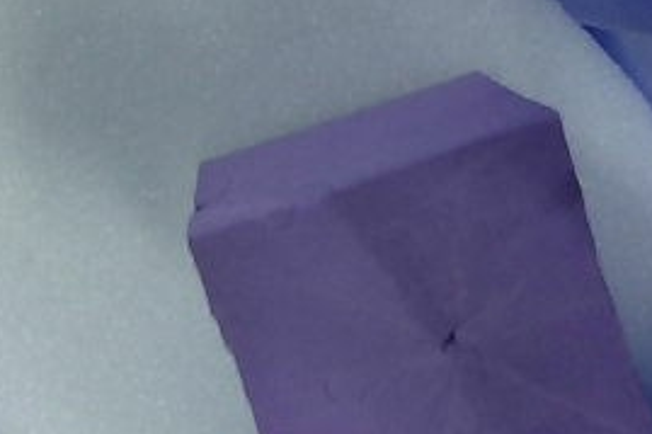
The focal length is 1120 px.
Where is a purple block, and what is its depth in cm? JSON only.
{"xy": [430, 323], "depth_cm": 17.0}
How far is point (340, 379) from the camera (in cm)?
17.0
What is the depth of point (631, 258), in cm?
23.2
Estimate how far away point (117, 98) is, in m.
0.223
